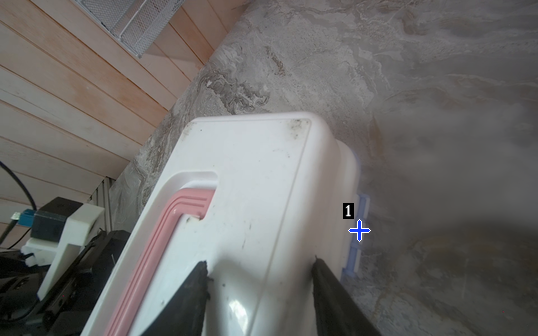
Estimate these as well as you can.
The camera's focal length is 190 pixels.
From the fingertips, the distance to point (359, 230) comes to seven centimetres.
